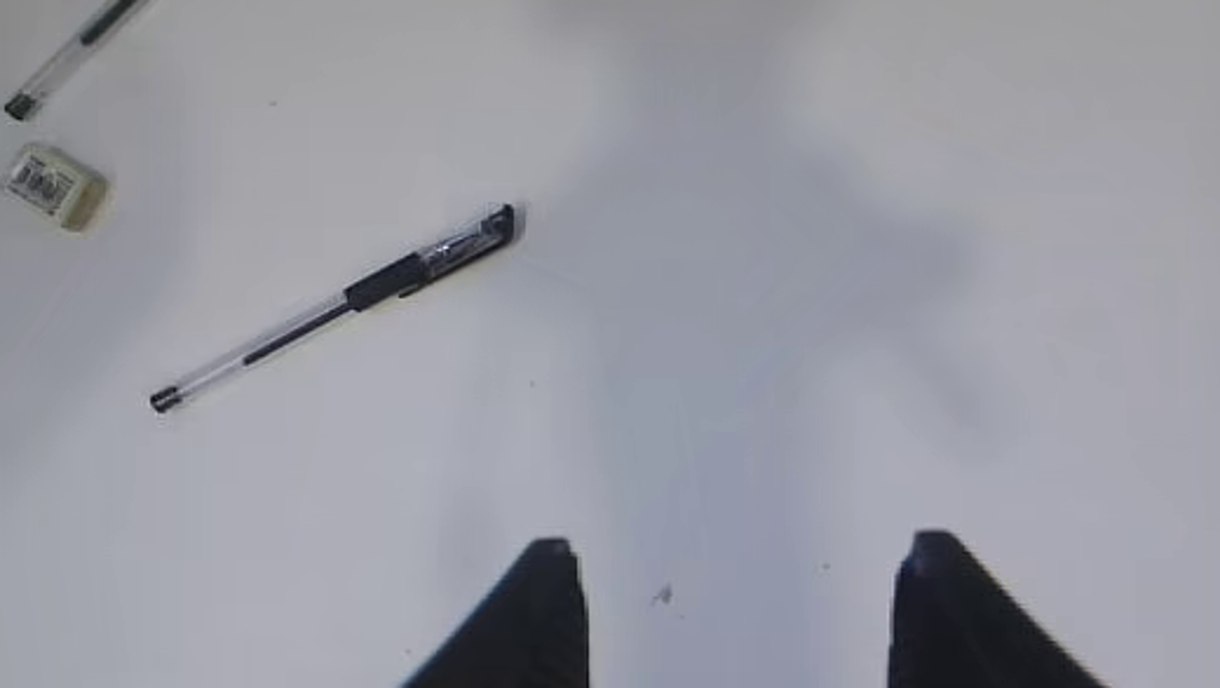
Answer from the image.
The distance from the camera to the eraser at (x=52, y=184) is 17.4 inches.
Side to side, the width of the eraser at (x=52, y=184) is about 0.9 inches.
